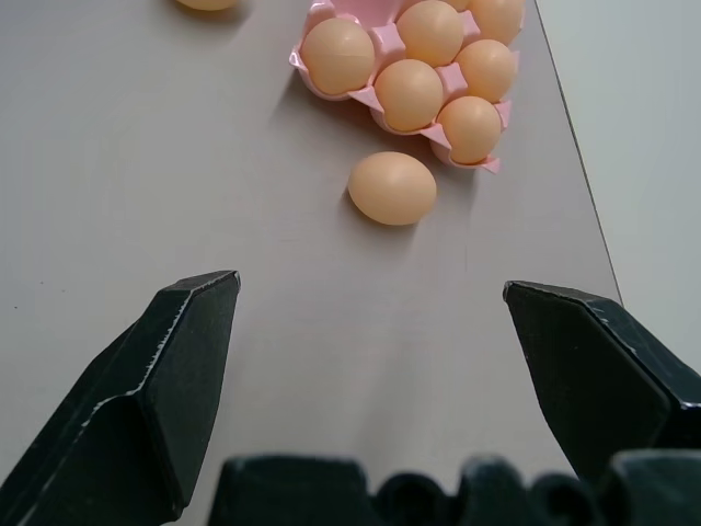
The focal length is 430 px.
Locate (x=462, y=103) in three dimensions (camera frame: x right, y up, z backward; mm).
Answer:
(68, 92, -249)

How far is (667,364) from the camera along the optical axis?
2.38 inches

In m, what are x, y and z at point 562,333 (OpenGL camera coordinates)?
(0.039, -0.013, -0.078)

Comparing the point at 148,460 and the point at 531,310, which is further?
the point at 531,310

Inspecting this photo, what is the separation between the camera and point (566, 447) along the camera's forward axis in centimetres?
7.9

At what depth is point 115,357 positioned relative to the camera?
61 millimetres

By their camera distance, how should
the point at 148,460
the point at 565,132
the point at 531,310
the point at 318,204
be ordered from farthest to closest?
the point at 565,132 → the point at 318,204 → the point at 531,310 → the point at 148,460

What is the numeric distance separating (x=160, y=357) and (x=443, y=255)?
0.199m

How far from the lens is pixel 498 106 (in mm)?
268

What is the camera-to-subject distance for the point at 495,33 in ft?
0.921

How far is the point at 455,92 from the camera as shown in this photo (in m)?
0.257

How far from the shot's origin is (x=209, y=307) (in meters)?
0.080

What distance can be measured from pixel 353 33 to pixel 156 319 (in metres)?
0.205

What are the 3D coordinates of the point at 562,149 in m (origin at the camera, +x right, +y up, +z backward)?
(0.168, 0.087, -0.333)

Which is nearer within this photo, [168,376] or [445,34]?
[168,376]

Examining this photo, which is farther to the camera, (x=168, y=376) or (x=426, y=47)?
(x=426, y=47)

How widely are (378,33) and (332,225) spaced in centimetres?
11.5

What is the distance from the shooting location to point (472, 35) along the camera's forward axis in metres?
0.274

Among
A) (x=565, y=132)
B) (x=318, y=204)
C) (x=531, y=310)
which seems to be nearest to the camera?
(x=531, y=310)

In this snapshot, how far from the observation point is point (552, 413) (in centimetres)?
8.3

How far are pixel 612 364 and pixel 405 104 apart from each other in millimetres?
194

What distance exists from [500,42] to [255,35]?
0.524ft
